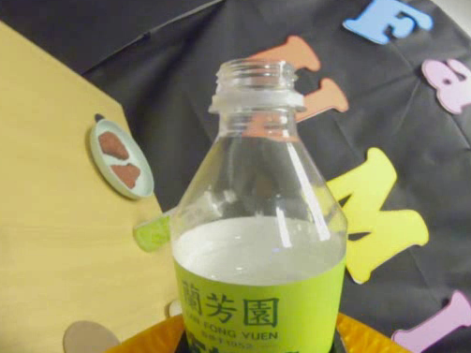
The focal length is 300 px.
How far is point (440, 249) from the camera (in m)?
0.76
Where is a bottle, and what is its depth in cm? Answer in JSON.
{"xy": [258, 227], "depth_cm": 8.8}
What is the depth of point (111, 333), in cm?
34.0
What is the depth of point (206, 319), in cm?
9.1
